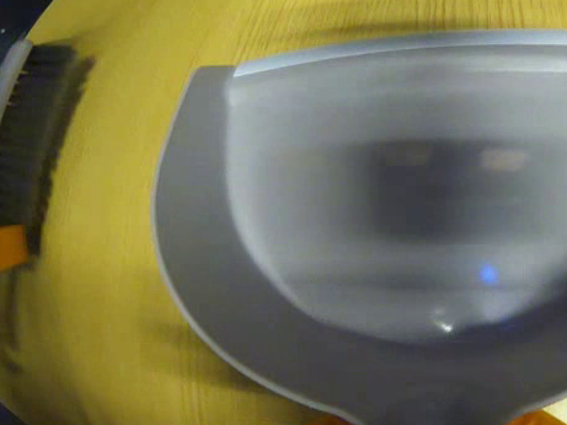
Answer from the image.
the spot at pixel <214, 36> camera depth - 21.2cm
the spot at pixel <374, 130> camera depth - 15.1cm
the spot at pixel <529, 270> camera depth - 11.6cm
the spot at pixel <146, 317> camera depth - 18.2cm
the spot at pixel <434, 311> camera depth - 12.9cm
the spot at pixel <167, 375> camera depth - 17.0cm
